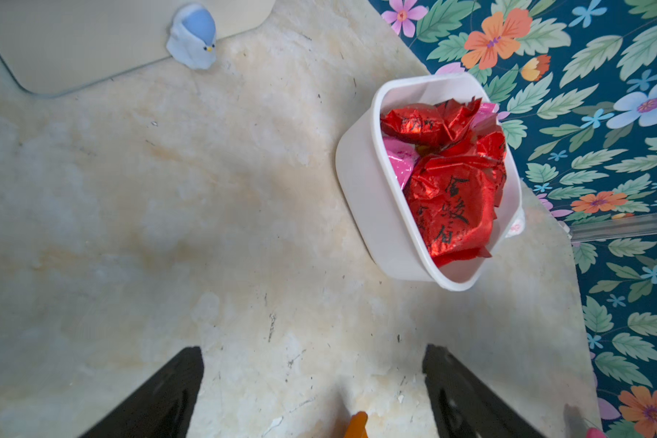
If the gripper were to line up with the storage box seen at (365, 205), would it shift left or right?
right

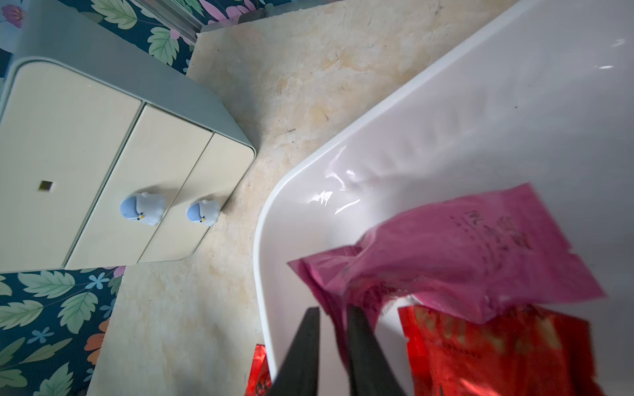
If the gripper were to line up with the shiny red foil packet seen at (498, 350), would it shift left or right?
right

